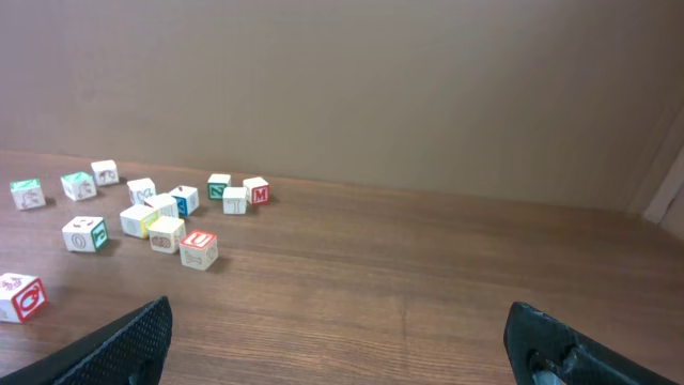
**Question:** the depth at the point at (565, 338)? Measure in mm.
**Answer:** That's 72 mm.

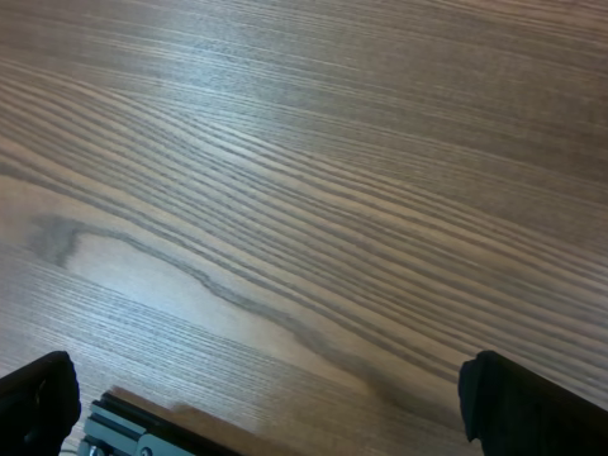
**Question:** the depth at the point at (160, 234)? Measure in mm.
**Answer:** That's 310 mm.

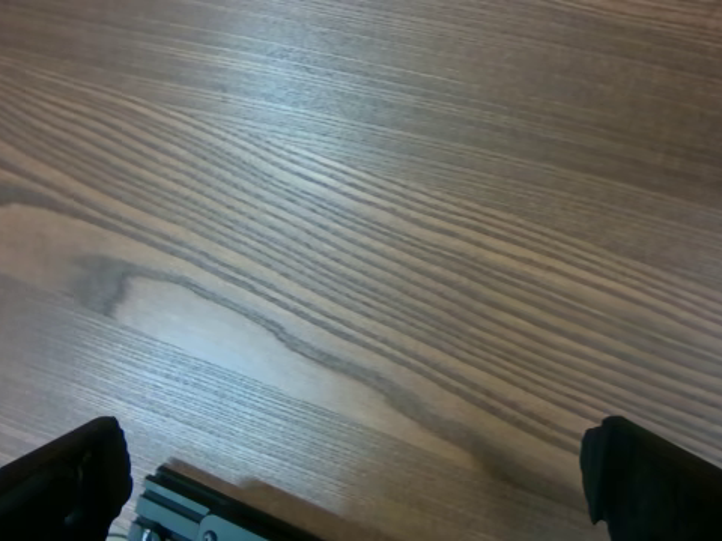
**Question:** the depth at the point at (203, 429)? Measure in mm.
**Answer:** That's 325 mm.

